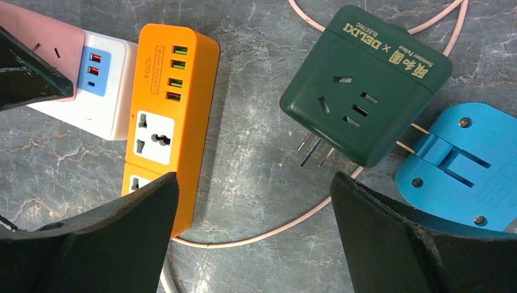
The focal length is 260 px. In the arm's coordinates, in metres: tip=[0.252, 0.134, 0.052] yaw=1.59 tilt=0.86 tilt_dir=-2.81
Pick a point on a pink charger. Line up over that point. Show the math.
Pink charger: pixel (52, 38)
Spot straight below the gripper: (276, 165)
Error right in the image: about -0.153 m
Error up in the image: about 0.092 m
Image right, in the arm's axes = (cos(yaw), sin(yaw)) = (cos(1.59), sin(1.59)) = (-0.019, 1.000)
Image up, in the arm's axes = (-sin(yaw), cos(yaw)) = (-1.000, -0.019)
Move = error right * image right + error up * image up = -0.153 * (-0.019, 1.000) + 0.092 * (-1.000, -0.019) = (-0.089, -0.155) m
Goal = tip + move = (0.252, 0.134) + (-0.089, -0.155) = (0.163, -0.021) m
Distance to move = sqrt((-0.089)^2 + (-0.155)^2) = 0.179 m
Lined up before moving (within 0.02 m)? 0.179 >= 0.02, so no
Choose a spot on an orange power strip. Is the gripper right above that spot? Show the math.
Orange power strip: pixel (178, 53)
Spot straight below the gripper: (276, 165)
Error right in the image: about -0.060 m
Error up in the image: about 0.077 m
Image right, in the arm's axes = (cos(yaw), sin(yaw)) = (cos(1.59), sin(1.59)) = (-0.019, 1.000)
Image up, in the arm's axes = (-sin(yaw), cos(yaw)) = (-1.000, -0.019)
Move = error right * image right + error up * image up = -0.060 * (-0.019, 1.000) + 0.077 * (-1.000, -0.019) = (-0.076, -0.061) m
Goal = tip + move = (0.252, 0.134) + (-0.076, -0.061) = (0.176, 0.073) m
Distance to move = sqrt((-0.076)^2 + (-0.061)^2) = 0.097 m
Lined up (within 0.02 m)? 0.097 >= 0.02, so no
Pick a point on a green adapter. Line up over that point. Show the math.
Green adapter: pixel (372, 75)
Spot straight below the gripper: (276, 165)
Error right in the image: about 0.060 m
Error up in the image: about 0.050 m
Image right, in the arm's axes = (cos(yaw), sin(yaw)) = (cos(1.59), sin(1.59)) = (-0.019, 1.000)
Image up, in the arm's axes = (-sin(yaw), cos(yaw)) = (-1.000, -0.019)
Move = error right * image right + error up * image up = 0.060 * (-0.019, 1.000) + 0.050 * (-1.000, -0.019) = (-0.051, 0.059) m
Goal = tip + move = (0.252, 0.134) + (-0.051, 0.059) = (0.201, 0.193) m
Distance to move = sqrt((-0.051)^2 + 0.059^2) = 0.078 m
Lined up before moving (within 0.02 m)? 0.078 >= 0.02, so no
